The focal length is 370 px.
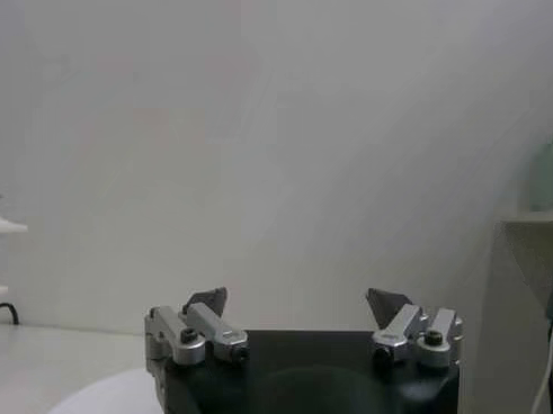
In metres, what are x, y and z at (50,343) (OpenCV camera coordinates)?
(-0.348, 0.210, 0.565)

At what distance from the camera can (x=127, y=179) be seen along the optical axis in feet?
2.18

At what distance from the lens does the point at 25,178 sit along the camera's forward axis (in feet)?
2.16

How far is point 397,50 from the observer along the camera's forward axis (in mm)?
673

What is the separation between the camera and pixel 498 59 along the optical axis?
67.9cm

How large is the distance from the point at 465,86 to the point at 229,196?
0.48m

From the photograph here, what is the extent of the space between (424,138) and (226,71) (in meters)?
0.38

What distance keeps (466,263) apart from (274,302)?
14.41 inches

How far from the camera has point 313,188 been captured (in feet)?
2.20

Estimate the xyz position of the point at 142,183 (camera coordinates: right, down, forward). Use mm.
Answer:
(-240, -41, 664)

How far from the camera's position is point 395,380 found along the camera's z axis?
12.9cm

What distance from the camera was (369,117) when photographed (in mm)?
672

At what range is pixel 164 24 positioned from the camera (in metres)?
0.67

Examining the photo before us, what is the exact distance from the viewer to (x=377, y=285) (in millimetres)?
673

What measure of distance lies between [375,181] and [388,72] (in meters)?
0.20

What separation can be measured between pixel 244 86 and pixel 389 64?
26.7 centimetres

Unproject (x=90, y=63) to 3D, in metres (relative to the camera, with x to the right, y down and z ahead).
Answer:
(-0.334, -0.258, 0.664)

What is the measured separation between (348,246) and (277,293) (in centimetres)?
15.4
